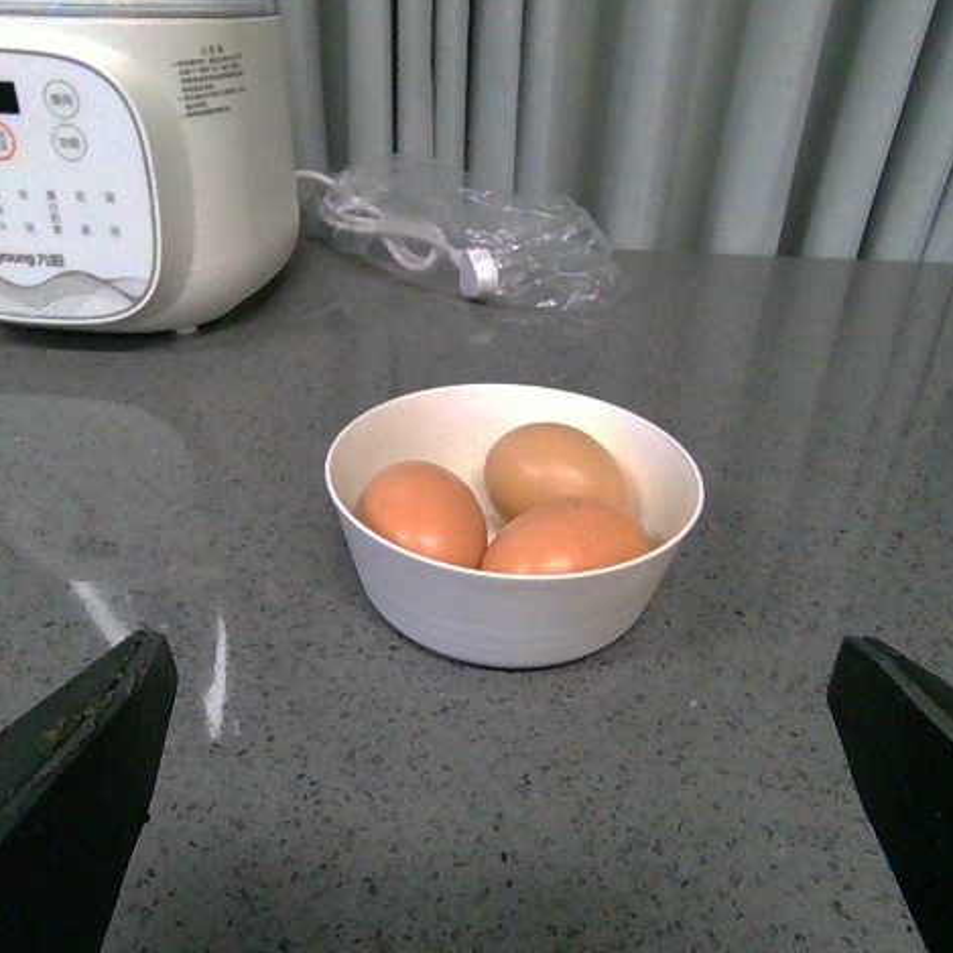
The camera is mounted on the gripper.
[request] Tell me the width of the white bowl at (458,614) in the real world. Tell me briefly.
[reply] About 10 centimeters across.
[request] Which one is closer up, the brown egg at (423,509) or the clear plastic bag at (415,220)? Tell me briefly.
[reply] The brown egg is closer.
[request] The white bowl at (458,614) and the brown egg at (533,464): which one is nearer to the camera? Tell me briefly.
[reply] The white bowl is nearer.
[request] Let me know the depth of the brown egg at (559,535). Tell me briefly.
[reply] Depth: 24 centimeters.
